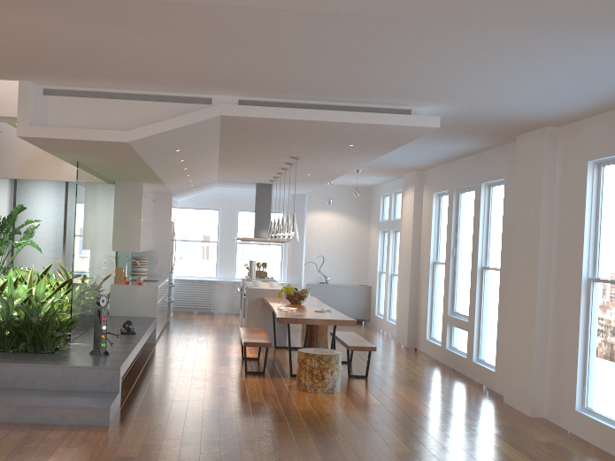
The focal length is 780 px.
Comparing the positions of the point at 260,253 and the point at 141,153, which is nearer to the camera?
the point at 141,153

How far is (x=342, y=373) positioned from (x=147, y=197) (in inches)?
179

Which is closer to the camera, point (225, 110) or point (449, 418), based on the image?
point (225, 110)

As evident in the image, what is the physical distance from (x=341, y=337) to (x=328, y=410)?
2.48m

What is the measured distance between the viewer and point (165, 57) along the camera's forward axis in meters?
5.15

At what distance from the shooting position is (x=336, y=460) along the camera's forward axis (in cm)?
553

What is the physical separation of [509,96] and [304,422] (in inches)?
123

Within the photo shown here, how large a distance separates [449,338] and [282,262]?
6406mm

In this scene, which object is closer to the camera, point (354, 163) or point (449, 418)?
point (449, 418)

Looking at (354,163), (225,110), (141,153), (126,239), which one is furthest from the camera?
(126,239)

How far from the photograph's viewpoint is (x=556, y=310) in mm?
7282

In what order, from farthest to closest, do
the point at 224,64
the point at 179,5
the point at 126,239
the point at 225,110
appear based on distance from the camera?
the point at 126,239, the point at 225,110, the point at 224,64, the point at 179,5

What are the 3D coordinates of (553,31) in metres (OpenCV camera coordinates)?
(1.30, -1.05, 4.26)

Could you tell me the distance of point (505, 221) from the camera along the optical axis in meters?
8.64

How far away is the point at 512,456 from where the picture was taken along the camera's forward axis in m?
5.94

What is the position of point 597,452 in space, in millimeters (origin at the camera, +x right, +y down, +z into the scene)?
(2255, 1731, 6208)

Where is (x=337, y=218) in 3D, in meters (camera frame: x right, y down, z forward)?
(0.60, -0.23, 15.94)

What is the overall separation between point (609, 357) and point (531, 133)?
2.38 meters

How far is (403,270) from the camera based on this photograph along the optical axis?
12.6 m

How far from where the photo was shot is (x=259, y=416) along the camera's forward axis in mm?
6777

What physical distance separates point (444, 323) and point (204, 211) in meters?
7.12

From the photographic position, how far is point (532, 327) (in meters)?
7.48

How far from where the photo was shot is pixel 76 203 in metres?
8.05
